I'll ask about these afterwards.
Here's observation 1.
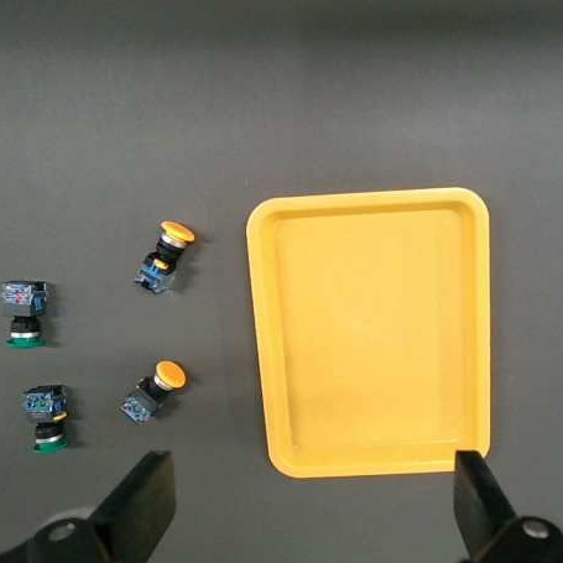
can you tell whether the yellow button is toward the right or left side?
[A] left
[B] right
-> A
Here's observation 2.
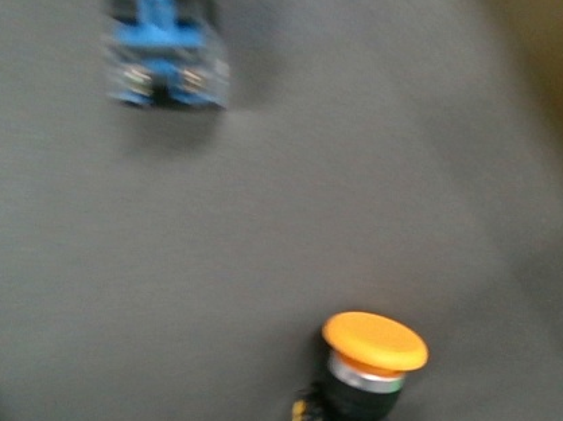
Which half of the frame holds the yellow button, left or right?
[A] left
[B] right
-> B
